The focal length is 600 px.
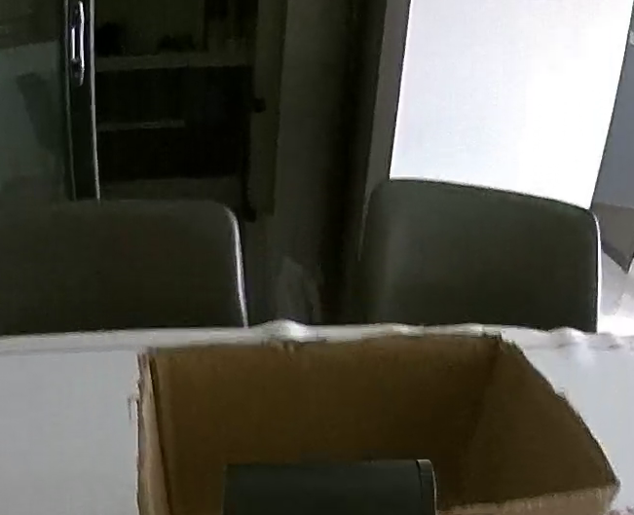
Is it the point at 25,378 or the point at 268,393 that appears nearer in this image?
the point at 268,393

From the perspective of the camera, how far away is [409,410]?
0.39 m

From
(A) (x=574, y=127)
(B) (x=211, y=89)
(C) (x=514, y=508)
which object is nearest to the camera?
(C) (x=514, y=508)

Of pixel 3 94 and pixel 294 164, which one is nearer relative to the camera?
pixel 3 94

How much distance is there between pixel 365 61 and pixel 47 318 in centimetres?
106.0

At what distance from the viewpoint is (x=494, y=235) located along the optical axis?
86.6 cm

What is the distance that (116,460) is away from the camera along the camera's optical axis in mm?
455

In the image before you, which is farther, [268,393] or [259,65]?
[259,65]

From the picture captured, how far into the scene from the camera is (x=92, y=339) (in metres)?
0.62

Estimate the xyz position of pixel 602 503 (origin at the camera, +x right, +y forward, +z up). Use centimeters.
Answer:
(14.4, 25.5, -11.5)

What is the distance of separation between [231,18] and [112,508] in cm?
302.5

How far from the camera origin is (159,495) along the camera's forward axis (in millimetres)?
283

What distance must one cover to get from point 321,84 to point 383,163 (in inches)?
12.27

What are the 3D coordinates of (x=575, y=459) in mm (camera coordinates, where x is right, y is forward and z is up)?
(145, 298, -106)

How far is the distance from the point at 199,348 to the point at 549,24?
1.39 metres

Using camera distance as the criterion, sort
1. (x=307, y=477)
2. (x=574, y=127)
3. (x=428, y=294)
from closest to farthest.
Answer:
(x=307, y=477), (x=428, y=294), (x=574, y=127)

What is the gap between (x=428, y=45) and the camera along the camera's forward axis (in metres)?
1.36

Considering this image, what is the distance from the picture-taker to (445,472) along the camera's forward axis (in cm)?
42.2

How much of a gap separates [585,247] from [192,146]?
2707 millimetres

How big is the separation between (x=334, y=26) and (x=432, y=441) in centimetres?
135.8

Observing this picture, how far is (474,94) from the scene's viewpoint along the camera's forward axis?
1431 mm

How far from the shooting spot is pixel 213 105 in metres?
3.20

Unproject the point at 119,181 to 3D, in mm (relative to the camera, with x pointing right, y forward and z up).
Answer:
(-1098, 3263, 471)
